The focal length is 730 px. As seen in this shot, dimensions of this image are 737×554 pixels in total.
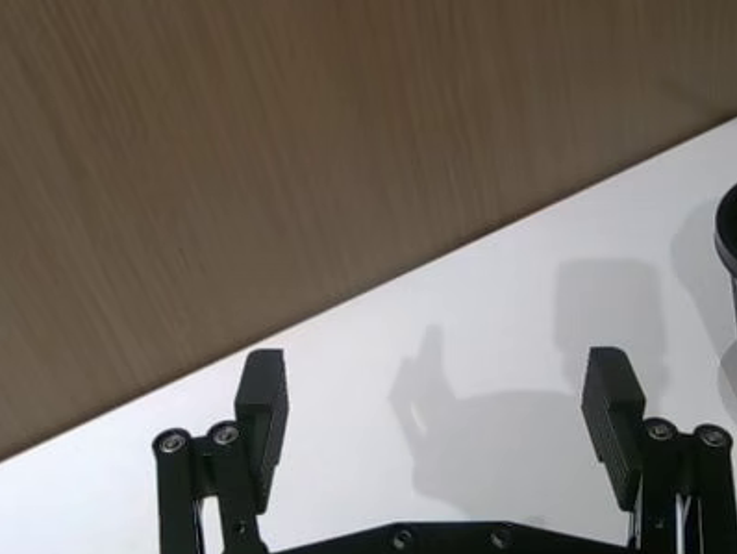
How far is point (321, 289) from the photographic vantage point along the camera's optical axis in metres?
0.420

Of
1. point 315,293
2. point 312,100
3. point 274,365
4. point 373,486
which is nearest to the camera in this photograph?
point 274,365

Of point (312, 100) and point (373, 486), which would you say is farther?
point (312, 100)

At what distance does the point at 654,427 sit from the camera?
157 millimetres

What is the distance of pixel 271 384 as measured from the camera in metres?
0.172

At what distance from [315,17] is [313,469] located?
0.210 metres

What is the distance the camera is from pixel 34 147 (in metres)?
0.324

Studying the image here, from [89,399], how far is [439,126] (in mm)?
236

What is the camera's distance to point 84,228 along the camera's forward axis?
0.349 meters

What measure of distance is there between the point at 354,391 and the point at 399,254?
0.102 metres

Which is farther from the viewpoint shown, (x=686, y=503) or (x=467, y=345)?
(x=467, y=345)

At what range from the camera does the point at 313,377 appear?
1.235 feet

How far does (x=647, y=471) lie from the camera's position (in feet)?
0.490

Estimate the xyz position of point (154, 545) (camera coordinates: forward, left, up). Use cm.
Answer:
(31.3, 8.8, -11.0)

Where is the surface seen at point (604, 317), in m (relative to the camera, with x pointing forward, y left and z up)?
(0.358, -0.117, -0.020)

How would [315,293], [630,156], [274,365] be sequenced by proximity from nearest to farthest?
1. [274,365]
2. [315,293]
3. [630,156]

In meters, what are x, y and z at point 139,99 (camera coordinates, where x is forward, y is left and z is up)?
(0.333, 0.104, 0.081)

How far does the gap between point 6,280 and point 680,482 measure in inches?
12.07

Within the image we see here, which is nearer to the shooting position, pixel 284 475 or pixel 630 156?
pixel 284 475

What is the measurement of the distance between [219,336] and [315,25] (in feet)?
0.570

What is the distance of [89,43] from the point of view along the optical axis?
1.030ft

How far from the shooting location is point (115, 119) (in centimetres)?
33.2

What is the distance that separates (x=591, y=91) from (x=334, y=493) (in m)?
0.283
